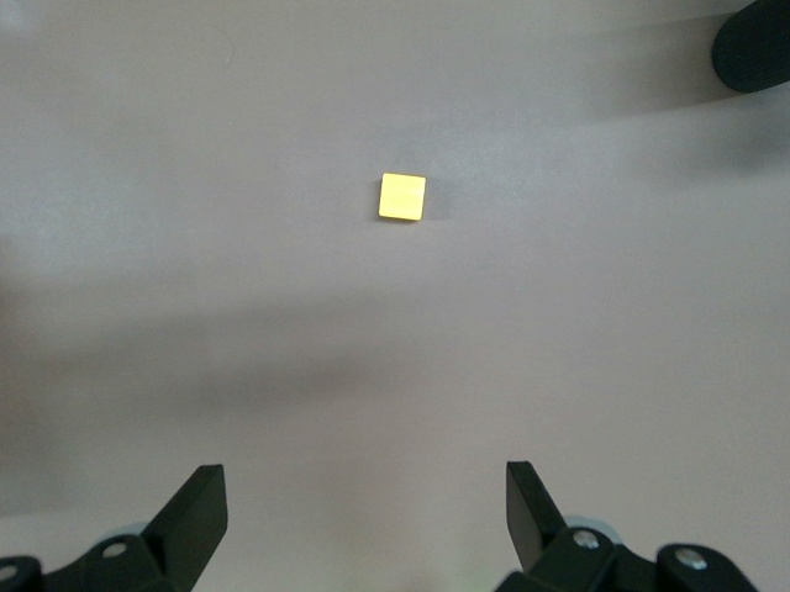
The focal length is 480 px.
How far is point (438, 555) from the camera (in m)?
0.678
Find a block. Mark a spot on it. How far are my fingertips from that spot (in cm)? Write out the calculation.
Where the fingertips would meet: pixel (366, 471), depth ≈ 16.4 cm
Block: pixel (404, 195), depth ≈ 56.2 cm
Ahead = object depth − fingertip depth = 56.2 − 16.4 = 39.8 cm
Right of the fingertips ≈ 1.8 cm
Down from the fingertips ≈ -18.0 cm
Total distance = √(ahead² + right² + down²) = √(39.8² + 1.8² + (-18.0)²) = 43.7 cm
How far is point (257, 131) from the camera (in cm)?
58.9
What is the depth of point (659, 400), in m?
0.638
